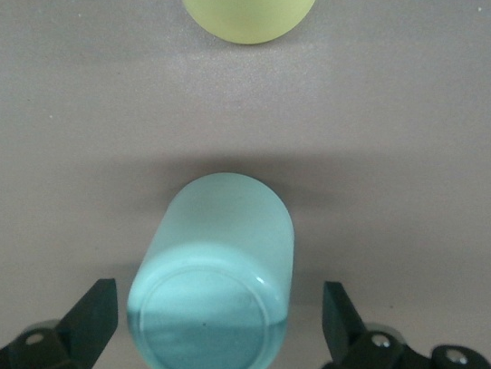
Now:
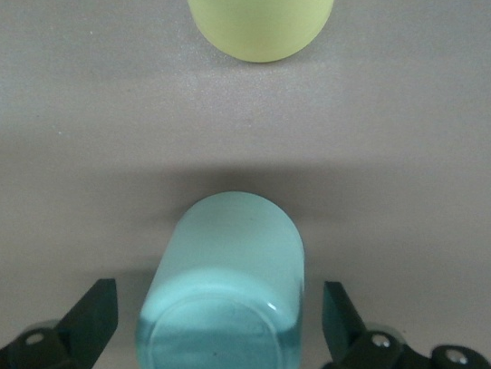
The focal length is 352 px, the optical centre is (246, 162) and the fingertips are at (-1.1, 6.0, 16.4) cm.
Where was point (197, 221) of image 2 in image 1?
[188, 200]
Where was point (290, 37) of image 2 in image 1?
[277, 18]
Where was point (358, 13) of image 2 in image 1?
out of view
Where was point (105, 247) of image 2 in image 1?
[99, 233]
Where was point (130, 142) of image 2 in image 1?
[121, 125]
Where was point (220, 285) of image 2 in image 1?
[209, 258]
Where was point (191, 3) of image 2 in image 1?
out of view
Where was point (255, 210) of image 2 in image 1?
[246, 190]
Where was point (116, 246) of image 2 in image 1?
[109, 231]
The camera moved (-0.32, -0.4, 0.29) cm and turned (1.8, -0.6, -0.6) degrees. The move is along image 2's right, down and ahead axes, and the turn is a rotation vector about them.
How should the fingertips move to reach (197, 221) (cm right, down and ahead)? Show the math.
Match in image 1: (188, 200)
Lens distortion: small
With the camera's turn undone = (188, 200) rotated by (-1.8, 0.6, 0.6) degrees = (191, 211)
Disparity in y = 211 - 221 = -10 px
Pixels from centre = 211 - 162 = 49 px
Depth = (focal length · move down - pixels from centre · move ahead) / disparity = (352 · (-0.4) - 49 · 0.29) / (-10) = (-140.8 - 14.21) / (-10) = -155.01 / (-10) = 15.5 cm
Right of the camera = (x - centre x) · depth / focal length = (197 - 246) · 15.5 / 352 = -2.2 cm
Down from the camera = (y - centre y) · depth / focal length = (221 - 162) · 15.5 / 352 = 2.6 cm
From the fingertips = (right, down, depth) - fingertips = (-2.2, 2.6, 15.5) - (-1.1, 6.0, 16.4) = (-1.1, -3.4, -0.9) cm
Between the fingers? no
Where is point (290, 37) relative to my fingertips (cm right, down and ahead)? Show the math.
Match in image 1: (277, 18)
Lens distortion: small
With the camera's turn undone = (277, 18) rotated by (-1.8, 0.6, 0.6) degrees = (282, 31)
Disparity in x = 282 - 290 = -8 px, too small to triangulate
Depth by eye ≈ 15.6 cm
Right of the camera = (x - centre x) · depth / focal length = (290 - 246) · 15.6 / 352 = 1.9 cm
Down from the camera = (y - centre y) · depth / focal length = (37 - 162) · 15.6 / 352 = -5.5 cm
From the fingertips = (right, down, depth) - fingertips = (1.9, -5.5, 15.6) - (-1.1, 6.0, 16.4) = (3.0, -11.5, -0.8) cm
Between the fingers? no
